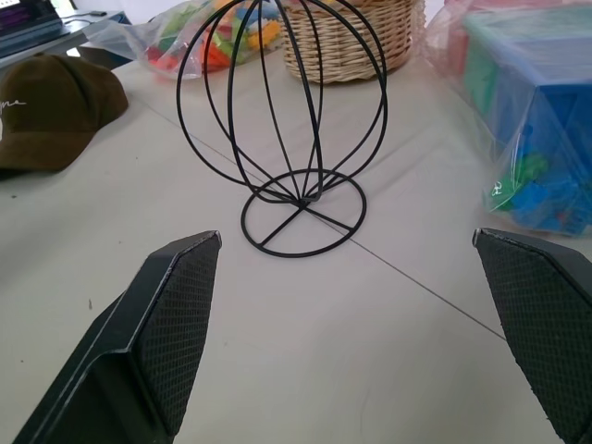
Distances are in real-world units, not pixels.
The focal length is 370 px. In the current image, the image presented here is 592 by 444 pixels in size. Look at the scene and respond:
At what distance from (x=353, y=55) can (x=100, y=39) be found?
1.516 feet

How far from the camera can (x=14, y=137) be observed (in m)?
0.51

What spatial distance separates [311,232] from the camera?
32.3 centimetres

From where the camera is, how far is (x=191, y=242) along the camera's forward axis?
0.09 metres

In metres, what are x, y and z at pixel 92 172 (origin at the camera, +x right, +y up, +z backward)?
(-0.265, 0.066, -0.484)

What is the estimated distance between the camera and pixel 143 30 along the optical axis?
0.66 metres

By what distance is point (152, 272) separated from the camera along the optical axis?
2.84 inches

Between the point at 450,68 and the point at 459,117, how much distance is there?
8.0 centimetres

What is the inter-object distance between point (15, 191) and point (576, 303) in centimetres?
59.9

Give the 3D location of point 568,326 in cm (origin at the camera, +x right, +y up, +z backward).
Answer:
(5.1, -1.9, -6.7)

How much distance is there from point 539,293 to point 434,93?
44.0cm

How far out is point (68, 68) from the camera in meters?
0.55

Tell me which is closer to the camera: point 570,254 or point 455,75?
point 570,254

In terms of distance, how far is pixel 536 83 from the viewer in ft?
0.72

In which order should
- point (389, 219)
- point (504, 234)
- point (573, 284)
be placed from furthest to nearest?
point (389, 219), point (504, 234), point (573, 284)

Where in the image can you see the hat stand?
[315, 141]

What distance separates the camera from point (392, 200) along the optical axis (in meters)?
0.33

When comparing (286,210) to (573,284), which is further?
(286,210)
